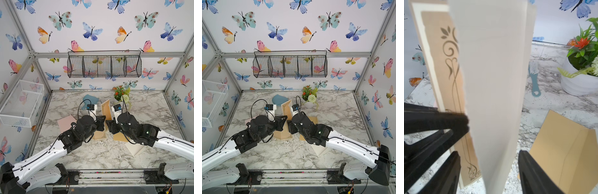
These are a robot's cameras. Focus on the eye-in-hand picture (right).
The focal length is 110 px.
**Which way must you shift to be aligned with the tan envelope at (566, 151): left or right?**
right

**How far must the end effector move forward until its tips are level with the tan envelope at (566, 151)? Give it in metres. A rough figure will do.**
0.14

